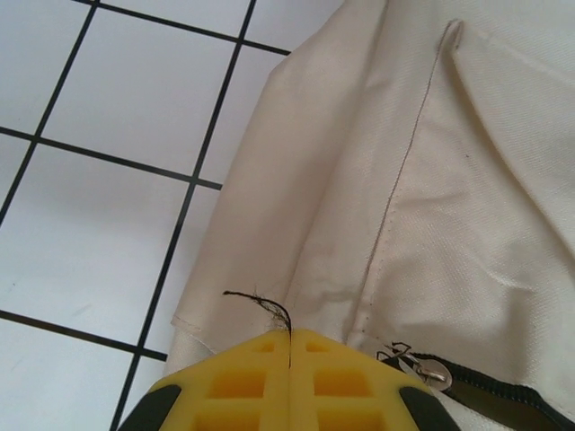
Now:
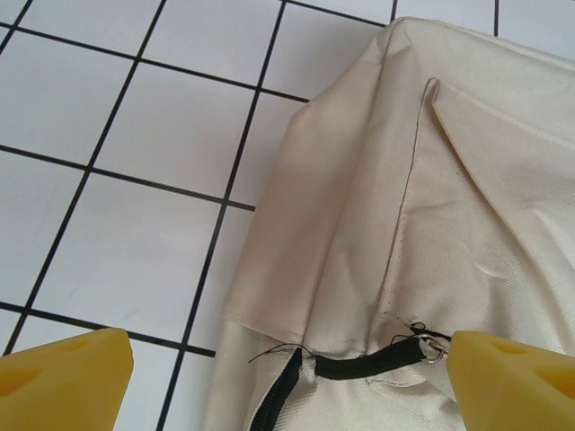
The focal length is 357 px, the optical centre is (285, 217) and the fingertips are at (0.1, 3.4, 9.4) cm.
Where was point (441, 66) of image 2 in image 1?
[469, 3]
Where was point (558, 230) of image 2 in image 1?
out of view
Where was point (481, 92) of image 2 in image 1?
[523, 37]
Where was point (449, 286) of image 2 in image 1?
[447, 301]
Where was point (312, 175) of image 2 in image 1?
[287, 151]
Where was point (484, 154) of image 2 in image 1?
[519, 124]
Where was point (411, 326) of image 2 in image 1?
[392, 347]
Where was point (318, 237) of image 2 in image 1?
[289, 232]
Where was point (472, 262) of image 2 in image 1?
[483, 271]
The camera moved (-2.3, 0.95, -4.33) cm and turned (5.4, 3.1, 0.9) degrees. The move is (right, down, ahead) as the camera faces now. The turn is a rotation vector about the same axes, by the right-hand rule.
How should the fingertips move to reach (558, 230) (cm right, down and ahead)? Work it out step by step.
Same point in image 1: out of view, so can't triangulate
Estimated depth ≈ 18.8 cm
Right of the camera ≈ 14.6 cm
Down from the camera ≈ 0.7 cm
Offset = (right, down, depth) − fingertips = (14.6, 0.7, 18.8) − (0.1, 3.4, 9.4) = (14.5, -2.7, 9.4) cm
Would the fingertips close on that exact spot? no
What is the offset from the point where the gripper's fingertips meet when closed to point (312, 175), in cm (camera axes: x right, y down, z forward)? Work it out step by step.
Same point in image 1: (287, 151)
Lens distortion: small
Without the rotation = (287, 151) rotated by (-5.4, -3.1, -0.9) degrees = (267, 185)
Disparity in x = 267 − 312 = -45 px
Pixels from centre = 267 − 285 = -18 px
Depth = (focal length × move right − pixels from centre × move ahead) ÷ disparity = (357 × (-2.3) − (-18) × (-4.33)) ÷ (-45) = (-821.1 − 77.94) ÷ (-45) = -899.04 ÷ (-45) = 20.0 cm
Right of the camera = (x − centre x) × depth ÷ focal length = (312 − 285) × 20.0 ÷ 357 = 1.5 cm
Down from the camera = (y − centre y) × depth ÷ focal length = (175 − 217) × 20.0 ÷ 357 = -2.4 cm
Offset = (right, down, depth) − fingertips = (1.5, -2.4, 20.0) − (0.1, 3.4, 9.4) = (1.4, -5.8, 10.6) cm
Would the fingertips close on that exact spot? no
